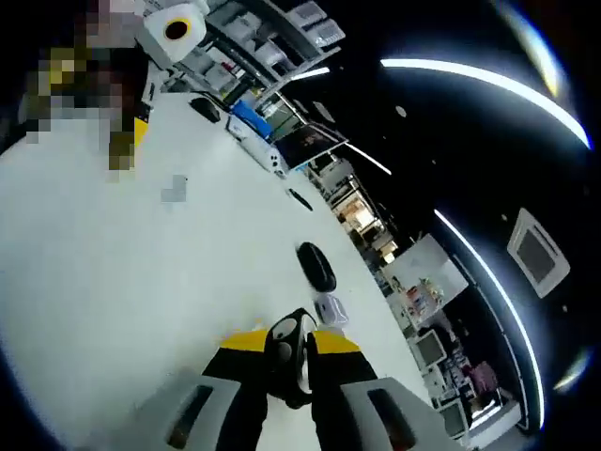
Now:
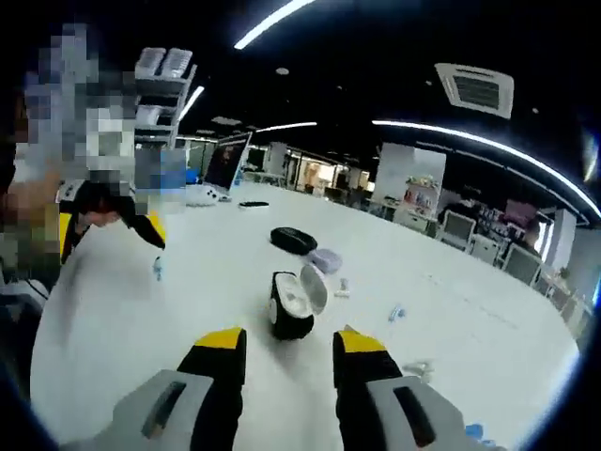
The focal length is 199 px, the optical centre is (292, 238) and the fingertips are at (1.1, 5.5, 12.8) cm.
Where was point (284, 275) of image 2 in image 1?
[307, 319]
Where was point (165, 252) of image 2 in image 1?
[196, 177]
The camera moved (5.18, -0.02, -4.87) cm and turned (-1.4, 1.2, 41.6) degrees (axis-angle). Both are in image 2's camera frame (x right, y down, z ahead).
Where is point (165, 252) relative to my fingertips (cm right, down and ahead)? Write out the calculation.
In image 1: (196, 177)
Lens distortion: too large to triangulate
Estimated depth: about 25.2 cm
Right of the camera: about -18.9 cm
Down from the camera: about 2.1 cm
Offset = (right, down, depth) - fingertips = (-18.9, 2.1, 25.2) - (1.1, 5.5, 12.8) = (-20.0, -3.4, 12.4) cm
Between the fingers? no
